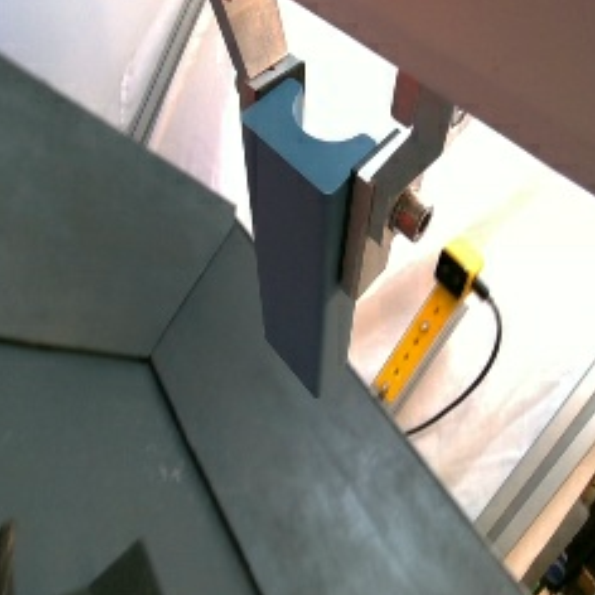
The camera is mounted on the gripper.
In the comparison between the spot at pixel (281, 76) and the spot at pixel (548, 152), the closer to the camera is the spot at pixel (548, 152).
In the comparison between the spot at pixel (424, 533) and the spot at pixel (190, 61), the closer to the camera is the spot at pixel (424, 533).
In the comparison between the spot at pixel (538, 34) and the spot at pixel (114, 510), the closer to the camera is the spot at pixel (538, 34).
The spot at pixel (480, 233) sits 545 mm from the camera.
